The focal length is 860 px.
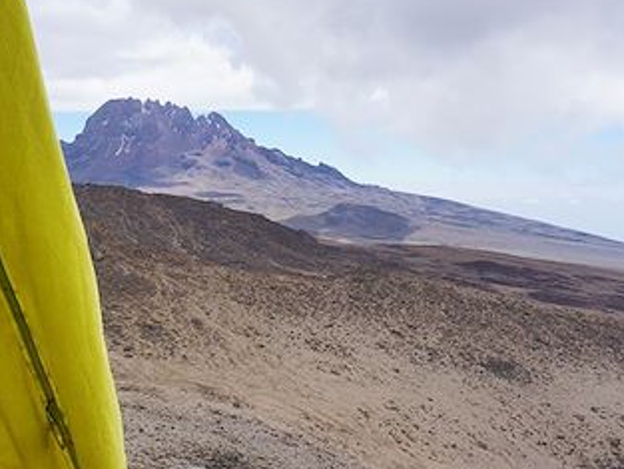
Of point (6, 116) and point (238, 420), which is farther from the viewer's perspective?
point (238, 420)

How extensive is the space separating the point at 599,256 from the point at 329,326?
38.0 feet

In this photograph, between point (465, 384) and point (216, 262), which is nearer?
point (465, 384)

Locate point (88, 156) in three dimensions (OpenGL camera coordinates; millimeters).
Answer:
(-7897, 2731, -29741)

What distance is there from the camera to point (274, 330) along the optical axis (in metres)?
7.63

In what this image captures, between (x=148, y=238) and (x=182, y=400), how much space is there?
448cm

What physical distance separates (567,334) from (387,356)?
2.31 metres

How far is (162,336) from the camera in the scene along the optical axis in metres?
6.62

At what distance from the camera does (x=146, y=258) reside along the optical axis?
27.2 feet

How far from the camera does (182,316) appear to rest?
7.17 m

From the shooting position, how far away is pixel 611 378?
8.08 meters

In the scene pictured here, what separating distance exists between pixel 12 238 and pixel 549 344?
810 cm

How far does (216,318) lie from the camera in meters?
7.37

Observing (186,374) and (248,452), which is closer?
(248,452)

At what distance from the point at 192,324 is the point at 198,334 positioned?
7.3 inches

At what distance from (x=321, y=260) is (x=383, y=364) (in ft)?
11.0

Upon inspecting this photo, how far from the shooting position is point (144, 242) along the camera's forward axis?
9.19 m

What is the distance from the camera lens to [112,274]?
7.46m

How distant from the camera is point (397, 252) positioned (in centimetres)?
1362

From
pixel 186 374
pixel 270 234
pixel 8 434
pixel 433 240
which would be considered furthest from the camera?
pixel 433 240

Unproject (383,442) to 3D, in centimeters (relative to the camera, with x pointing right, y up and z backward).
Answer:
(46, -137, -574)

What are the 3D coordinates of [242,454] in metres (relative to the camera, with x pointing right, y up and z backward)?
(-0.37, -1.16, -4.47)

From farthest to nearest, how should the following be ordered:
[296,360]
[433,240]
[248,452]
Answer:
[433,240]
[296,360]
[248,452]
